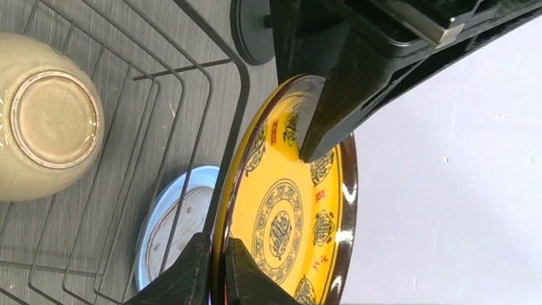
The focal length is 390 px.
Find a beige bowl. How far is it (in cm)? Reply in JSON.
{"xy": [6, 113], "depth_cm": 21.0}
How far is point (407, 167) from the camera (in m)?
0.61
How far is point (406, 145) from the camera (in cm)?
61.4
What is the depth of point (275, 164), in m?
0.18
